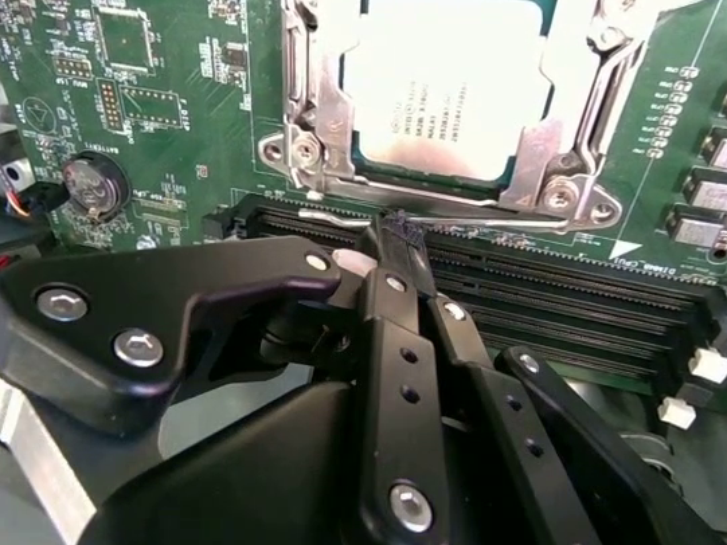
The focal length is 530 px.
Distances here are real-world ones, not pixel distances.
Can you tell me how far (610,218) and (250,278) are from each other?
9.9cm

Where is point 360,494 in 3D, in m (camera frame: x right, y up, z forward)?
(0.000, -0.027, 0.063)

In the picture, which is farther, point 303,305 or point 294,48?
point 294,48

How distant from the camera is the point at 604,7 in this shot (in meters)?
0.11

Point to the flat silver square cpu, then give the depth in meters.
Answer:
(449, 83), 0.127 meters

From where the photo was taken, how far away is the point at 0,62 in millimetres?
166

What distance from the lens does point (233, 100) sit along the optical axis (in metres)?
0.15

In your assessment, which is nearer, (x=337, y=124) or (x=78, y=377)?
(x=78, y=377)

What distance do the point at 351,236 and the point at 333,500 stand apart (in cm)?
10.3

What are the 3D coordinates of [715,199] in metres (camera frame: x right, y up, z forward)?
(0.083, 0.017, 0.127)

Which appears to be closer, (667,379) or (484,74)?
(484,74)

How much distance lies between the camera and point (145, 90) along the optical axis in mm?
158

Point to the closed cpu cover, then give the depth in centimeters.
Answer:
(575, 95), 12.3 centimeters

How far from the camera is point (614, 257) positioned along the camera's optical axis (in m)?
0.15

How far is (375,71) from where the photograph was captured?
0.13 meters

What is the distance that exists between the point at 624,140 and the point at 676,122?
1.1cm

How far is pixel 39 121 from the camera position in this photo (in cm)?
17.5

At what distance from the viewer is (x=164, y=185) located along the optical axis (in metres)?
0.18

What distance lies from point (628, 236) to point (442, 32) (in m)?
0.07
